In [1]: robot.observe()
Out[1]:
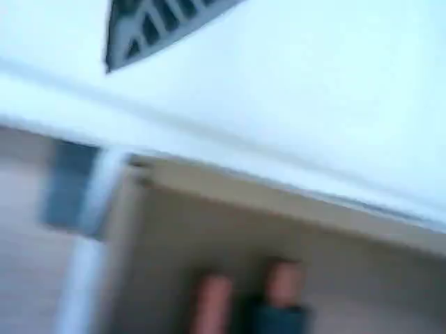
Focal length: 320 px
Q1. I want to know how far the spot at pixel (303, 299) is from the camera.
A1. Approx. 8.0 in

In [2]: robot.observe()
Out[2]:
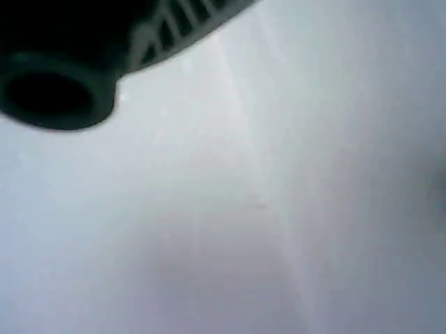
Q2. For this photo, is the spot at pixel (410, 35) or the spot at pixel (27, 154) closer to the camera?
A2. The spot at pixel (410, 35)

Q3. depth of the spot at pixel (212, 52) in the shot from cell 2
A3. Approx. 8.0 in

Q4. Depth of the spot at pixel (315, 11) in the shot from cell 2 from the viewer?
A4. Approx. 7.7 in

